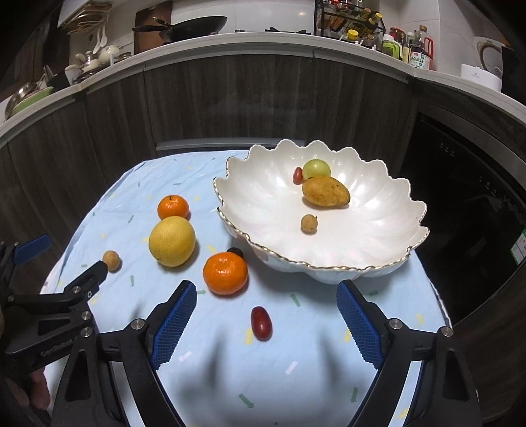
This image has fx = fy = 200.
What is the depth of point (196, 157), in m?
0.436
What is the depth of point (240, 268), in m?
0.196
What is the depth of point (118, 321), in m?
0.161
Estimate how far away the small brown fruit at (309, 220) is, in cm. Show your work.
Physical span ~ 2.6 cm
Opposite edges: (309, 213), (309, 234)
Span in pixels = 234 - 213 = 21 px
Distance from the camera = focal length * physical span / span in pixels = 200 * 2.6 / 21 = 24.8 cm
